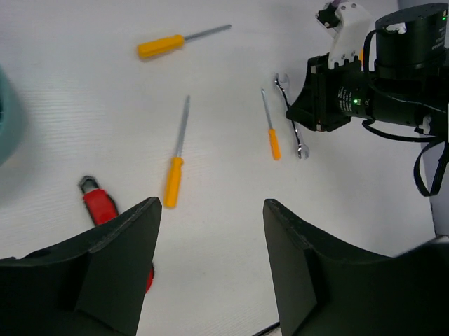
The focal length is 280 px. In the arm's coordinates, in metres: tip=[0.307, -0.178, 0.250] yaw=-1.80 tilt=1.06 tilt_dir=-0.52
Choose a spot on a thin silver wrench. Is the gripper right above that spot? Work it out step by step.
Thin silver wrench: at (283, 84)
Where the gripper would land: (134, 202)
Gap right in the picture ≈ 0.235 m
Gap up in the picture ≈ 0.203 m
Picture right, in the arm's axes = (cos(yaw), sin(yaw)) = (cos(-1.80), sin(-1.80)) = (-0.227, -0.974)
Picture up, in the arm's axes = (-sin(yaw), cos(yaw)) = (0.974, -0.227)
Move = gap right × picture right + gap up × picture up = 0.235 × (-0.227, -0.974) + 0.203 × (0.974, -0.227) = (0.144, -0.275) m
New position = tip + move = (0.307, -0.178) + (0.144, -0.275) = (0.451, -0.453) m
Length of the move = √(0.144² + (-0.275)²) = 0.310 m
Lined up (within 0.02 m)? 0.310 ≥ 0.02, so no
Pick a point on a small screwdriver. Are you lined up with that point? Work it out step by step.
Small screwdriver: at (153, 48)
Where the gripper would land: (134, 202)
Gap right in the picture ≈ 0.011 m
Gap up in the picture ≈ 0.201 m
Picture right, in the arm's axes = (cos(yaw), sin(yaw)) = (cos(-1.80), sin(-1.80)) = (-0.227, -0.974)
Picture up, in the arm's axes = (-sin(yaw), cos(yaw)) = (0.974, -0.227)
Move = gap right × picture right + gap up × picture up = 0.011 × (-0.227, -0.974) + 0.201 × (0.974, -0.227) = (0.193, -0.056) m
New position = tip + move = (0.307, -0.178) + (0.193, -0.056) = (0.500, -0.234) m
Length of the move = √(0.193² + (-0.056)²) = 0.201 m
Lined up (within 0.02 m)? 0.201 ≥ 0.02, so no
